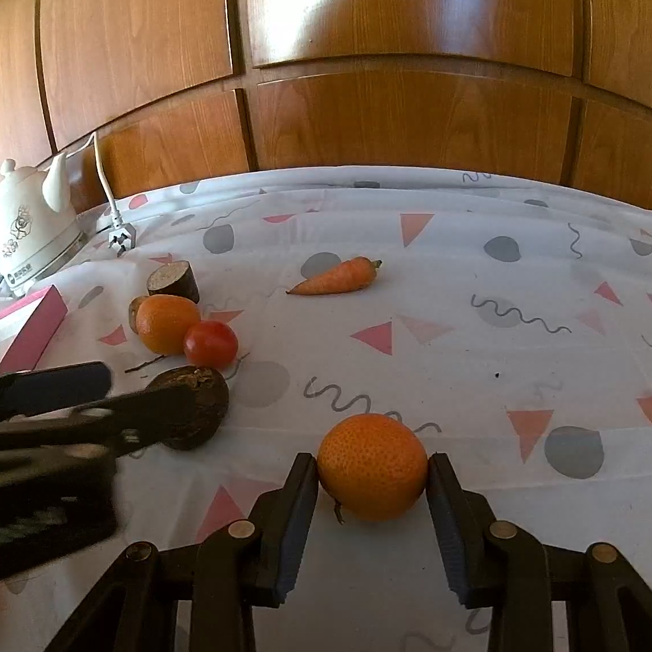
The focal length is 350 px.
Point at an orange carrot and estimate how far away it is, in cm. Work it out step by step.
Pixel: (351, 275)
Edge pixels: (299, 294), (380, 265)
Apparent size = √((380 - 299)² + (294 - 265)²) = 86 px
Physical size ≈ 5.6 cm
Depth = focal length × physical size / apparent size = 350 × 5.6 / 86 = 22.8 cm
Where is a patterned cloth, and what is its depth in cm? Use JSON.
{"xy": [592, 355], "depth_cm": 18.0}
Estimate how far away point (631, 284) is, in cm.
23.0
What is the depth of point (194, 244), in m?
0.27
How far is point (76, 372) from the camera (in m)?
0.12
